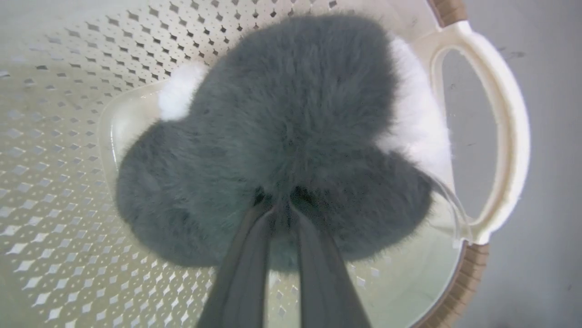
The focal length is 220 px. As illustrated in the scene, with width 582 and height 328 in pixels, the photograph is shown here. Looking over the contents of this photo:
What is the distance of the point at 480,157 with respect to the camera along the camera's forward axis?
27.7 centimetres

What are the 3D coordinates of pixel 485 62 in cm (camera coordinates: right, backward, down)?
(9.5, -10.1, -4.6)

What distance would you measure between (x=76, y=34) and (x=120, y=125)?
0.102 meters

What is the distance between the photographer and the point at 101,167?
20.7 cm

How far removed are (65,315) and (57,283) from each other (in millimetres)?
23

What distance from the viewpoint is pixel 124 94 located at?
0.211 metres

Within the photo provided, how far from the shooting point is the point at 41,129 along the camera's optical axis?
0.505 ft

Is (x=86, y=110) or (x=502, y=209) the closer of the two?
(x=502, y=209)

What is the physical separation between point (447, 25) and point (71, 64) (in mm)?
245

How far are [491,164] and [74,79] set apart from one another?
1.487 ft

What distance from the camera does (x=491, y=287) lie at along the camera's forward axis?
29.8 centimetres

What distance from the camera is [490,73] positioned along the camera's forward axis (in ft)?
0.328

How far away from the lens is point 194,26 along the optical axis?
0.158m

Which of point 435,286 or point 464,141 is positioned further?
point 464,141

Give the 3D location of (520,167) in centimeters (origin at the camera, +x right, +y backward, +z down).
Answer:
(10.8, -9.6, 0.4)

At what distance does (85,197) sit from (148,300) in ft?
0.340

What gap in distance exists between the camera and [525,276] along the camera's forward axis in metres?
0.301

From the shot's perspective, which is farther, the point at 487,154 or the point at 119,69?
the point at 487,154

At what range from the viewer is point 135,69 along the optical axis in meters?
0.193

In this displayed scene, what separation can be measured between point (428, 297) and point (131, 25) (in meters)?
0.256

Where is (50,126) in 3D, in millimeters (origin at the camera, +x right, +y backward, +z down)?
(-180, -161, -24)

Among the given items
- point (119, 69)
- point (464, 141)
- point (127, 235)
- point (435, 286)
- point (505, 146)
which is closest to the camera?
point (505, 146)

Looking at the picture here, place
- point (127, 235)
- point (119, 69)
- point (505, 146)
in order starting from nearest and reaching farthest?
point (505, 146), point (119, 69), point (127, 235)
